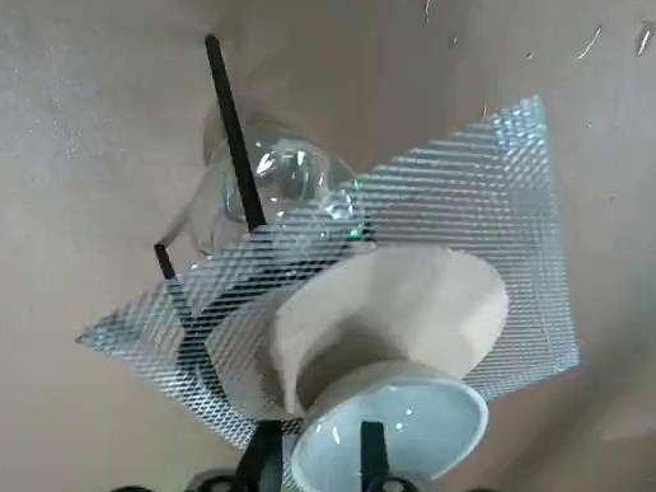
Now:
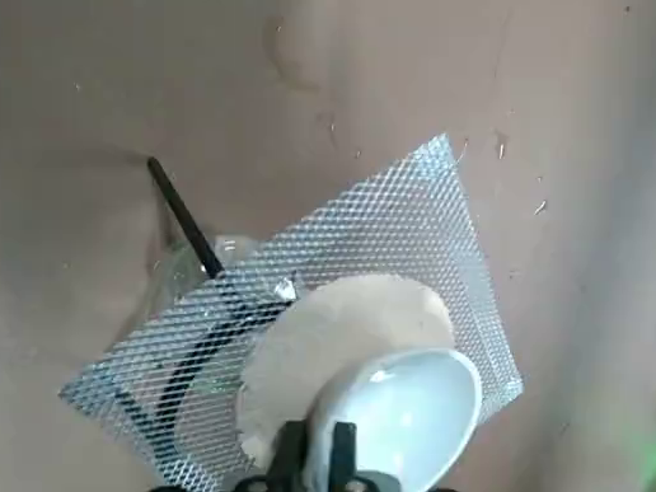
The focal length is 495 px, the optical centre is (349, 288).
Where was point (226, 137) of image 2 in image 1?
[297, 14]
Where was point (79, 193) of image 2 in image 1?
[133, 73]
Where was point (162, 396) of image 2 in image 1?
[183, 342]
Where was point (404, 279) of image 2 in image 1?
[459, 253]
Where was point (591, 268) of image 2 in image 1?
out of view
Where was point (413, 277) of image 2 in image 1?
[470, 252]
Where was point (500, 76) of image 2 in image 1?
out of view
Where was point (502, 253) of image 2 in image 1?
[610, 171]
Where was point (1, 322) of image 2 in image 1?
[65, 199]
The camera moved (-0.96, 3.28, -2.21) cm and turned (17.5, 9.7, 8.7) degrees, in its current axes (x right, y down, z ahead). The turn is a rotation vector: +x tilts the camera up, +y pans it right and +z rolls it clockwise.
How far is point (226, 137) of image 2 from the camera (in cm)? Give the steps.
In image 1: (297, 14)
Lens distortion: small
With the camera's turn undone = (297, 14) rotated by (-17.5, -9.7, -8.7) degrees = (192, 197)
Parallax in y = 197 − 137 = 60 px
Pixels from centre = 197 − 288 = -91 px
Depth = (focal length × move down − pixels from centre × move ahead) / parallax = (495 × 3.28 − (-91) × (-2.21)) / 60 = (1623.6 − 201.11) / 60 = 1422.49 / 60 = 23.7 cm
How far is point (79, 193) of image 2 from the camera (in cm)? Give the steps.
In image 1: (133, 73)
Lens distortion: small
With the camera's turn undone = (133, 73) rotated by (-17.5, -9.7, -8.7) degrees = (25, 265)
Parallax in y = 265 − 193 = 72 px
Pixels from centre = 265 − 288 = -23 px
Depth = (focal length × move down − pixels from centre × move ahead) / parallax = (495 × 3.28 − (-23) × (-2.21)) / 72 = (1623.6 − 50.83) / 72 = 1572.77 / 72 = 21.8 cm
